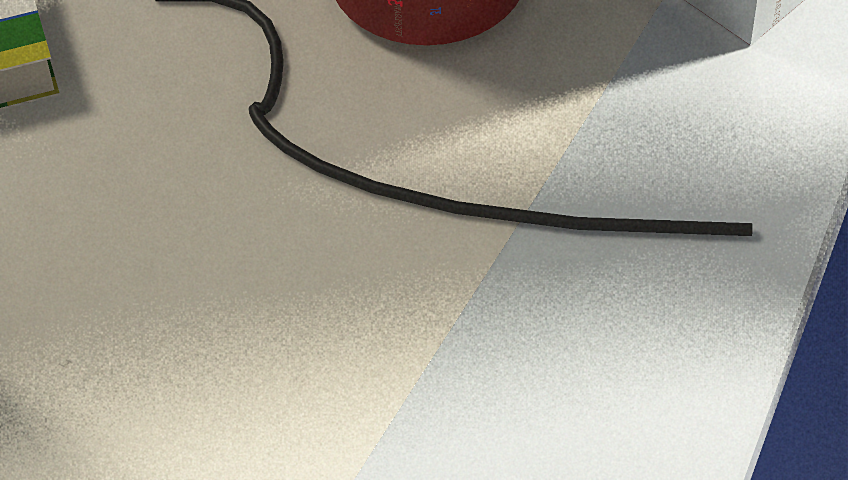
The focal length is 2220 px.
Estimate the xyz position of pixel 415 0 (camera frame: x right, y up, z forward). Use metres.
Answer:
(-0.003, 0.084, 0.779)

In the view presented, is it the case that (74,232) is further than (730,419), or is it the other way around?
(74,232)

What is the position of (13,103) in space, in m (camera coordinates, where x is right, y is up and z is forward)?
(-0.147, 0.049, 0.793)

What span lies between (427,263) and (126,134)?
121 millimetres

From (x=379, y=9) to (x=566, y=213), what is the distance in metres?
0.101

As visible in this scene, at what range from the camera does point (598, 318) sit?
735 mm

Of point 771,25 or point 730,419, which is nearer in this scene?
point 730,419

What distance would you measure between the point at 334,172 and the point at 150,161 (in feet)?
0.216

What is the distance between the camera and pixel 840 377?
4.786 ft

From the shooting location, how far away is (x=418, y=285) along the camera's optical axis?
0.744 m

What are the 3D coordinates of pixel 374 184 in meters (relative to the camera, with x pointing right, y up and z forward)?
(-0.017, 0.019, 0.764)

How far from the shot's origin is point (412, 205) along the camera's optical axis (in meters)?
0.764

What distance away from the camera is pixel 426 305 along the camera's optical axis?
73.9cm

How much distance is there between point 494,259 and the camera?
75.0 centimetres

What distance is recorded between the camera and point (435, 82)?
796 mm

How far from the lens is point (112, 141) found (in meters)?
0.783

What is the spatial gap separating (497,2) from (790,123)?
11.2cm

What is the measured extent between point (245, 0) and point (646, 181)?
165mm

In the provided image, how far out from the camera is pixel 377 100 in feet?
2.597

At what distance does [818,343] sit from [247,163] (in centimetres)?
77.6
